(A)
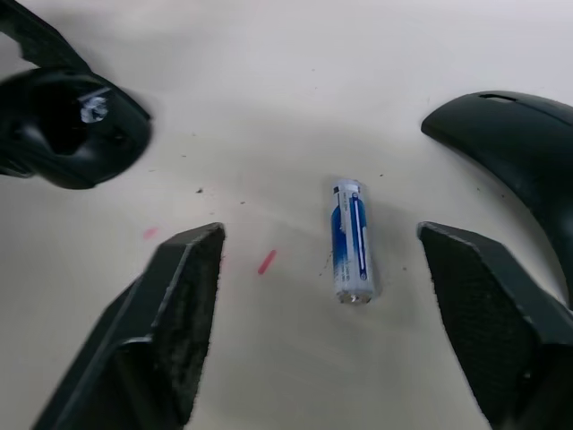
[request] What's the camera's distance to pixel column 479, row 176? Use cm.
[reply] ~15.4 cm
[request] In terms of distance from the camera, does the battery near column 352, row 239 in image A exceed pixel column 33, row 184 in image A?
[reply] no
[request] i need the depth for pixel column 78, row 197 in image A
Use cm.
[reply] ~17.4 cm
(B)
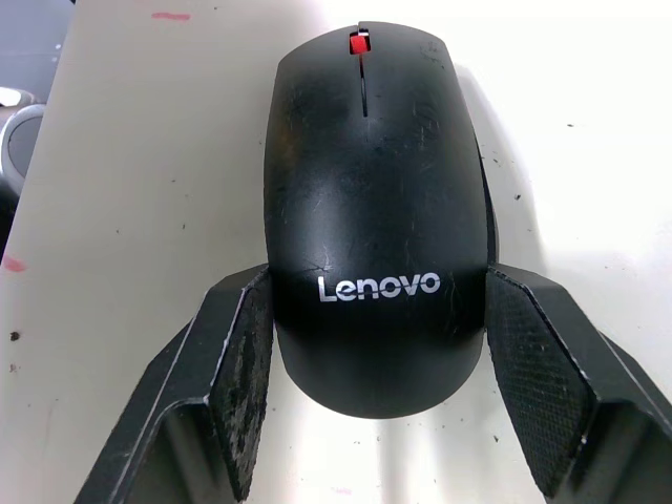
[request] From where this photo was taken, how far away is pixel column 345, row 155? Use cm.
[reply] ~9.4 cm
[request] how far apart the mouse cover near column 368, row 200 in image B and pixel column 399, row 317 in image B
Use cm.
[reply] ~2.6 cm
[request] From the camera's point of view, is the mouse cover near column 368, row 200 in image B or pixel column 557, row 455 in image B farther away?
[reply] the mouse cover near column 368, row 200 in image B
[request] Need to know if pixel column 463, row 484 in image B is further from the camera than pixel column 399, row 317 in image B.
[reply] yes
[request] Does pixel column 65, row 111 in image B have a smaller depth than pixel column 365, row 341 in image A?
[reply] no
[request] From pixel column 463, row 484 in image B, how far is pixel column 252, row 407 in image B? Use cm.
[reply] ~7.7 cm
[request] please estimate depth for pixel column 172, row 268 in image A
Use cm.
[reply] ~6.8 cm
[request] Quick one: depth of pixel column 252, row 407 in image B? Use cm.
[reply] ~7.4 cm
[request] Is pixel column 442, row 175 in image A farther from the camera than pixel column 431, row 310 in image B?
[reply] yes
